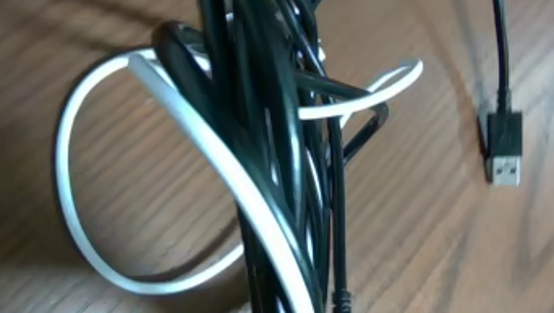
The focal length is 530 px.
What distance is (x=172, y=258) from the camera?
0.156m

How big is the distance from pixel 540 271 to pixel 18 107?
24.2cm

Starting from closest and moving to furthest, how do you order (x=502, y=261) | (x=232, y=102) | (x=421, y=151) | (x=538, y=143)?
1. (x=232, y=102)
2. (x=421, y=151)
3. (x=502, y=261)
4. (x=538, y=143)

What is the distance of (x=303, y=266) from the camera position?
8.8 cm

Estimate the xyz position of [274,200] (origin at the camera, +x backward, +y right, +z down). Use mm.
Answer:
(-86, 0, 7)

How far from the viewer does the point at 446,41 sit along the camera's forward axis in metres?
0.237

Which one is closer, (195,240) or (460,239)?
(195,240)

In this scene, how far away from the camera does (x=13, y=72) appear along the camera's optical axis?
14.1cm

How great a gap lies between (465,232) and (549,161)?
8.0cm

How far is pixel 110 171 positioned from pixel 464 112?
16.0 centimetres

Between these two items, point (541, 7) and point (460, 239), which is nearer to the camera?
point (460, 239)

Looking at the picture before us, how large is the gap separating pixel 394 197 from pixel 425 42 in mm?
70

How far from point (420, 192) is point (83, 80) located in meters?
0.136

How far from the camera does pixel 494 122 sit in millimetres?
245

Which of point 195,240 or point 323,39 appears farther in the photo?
point 323,39

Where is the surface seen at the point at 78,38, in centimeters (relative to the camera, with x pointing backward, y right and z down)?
(-15.1, -5.5, -3.2)

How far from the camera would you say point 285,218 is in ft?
0.286

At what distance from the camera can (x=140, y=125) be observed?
0.157 metres

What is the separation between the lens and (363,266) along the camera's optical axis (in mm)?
195

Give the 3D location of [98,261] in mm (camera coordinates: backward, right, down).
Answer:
(-145, -49, 29)

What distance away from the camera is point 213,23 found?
0.093 m

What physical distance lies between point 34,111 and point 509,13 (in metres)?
0.227

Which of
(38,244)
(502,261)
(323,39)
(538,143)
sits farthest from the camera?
(538,143)
